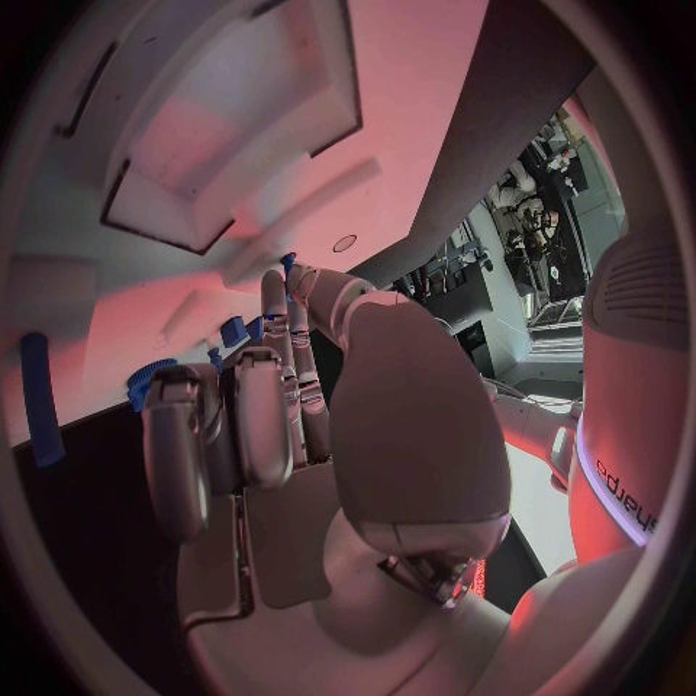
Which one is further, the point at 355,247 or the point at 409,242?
the point at 409,242

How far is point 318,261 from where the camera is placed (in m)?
0.162

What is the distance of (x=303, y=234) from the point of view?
111 millimetres

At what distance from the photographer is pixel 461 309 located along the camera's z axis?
1249 millimetres

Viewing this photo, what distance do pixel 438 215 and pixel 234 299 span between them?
26.5 centimetres

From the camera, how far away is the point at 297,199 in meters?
0.088

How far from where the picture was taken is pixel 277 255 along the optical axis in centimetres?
11.7

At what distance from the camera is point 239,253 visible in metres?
0.100

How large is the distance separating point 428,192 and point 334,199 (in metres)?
0.123

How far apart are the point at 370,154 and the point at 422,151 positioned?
0.042 meters

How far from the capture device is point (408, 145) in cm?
8.5

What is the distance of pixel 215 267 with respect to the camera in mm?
97

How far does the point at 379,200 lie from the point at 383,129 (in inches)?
2.04

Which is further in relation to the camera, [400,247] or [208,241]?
[400,247]

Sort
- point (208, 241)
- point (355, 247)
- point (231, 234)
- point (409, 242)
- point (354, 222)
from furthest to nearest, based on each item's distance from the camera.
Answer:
point (409, 242)
point (355, 247)
point (354, 222)
point (231, 234)
point (208, 241)

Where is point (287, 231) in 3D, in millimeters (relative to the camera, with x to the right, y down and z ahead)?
(-31, -52, 100)

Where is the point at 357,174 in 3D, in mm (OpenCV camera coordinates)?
(8, -74, 89)

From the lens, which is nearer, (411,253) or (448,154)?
(448,154)

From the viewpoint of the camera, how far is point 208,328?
15.0cm

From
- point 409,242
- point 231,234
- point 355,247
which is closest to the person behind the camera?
point 231,234

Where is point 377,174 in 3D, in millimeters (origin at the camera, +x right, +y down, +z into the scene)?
(20, -78, 93)

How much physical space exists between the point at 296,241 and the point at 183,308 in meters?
0.086

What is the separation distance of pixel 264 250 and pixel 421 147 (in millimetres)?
107
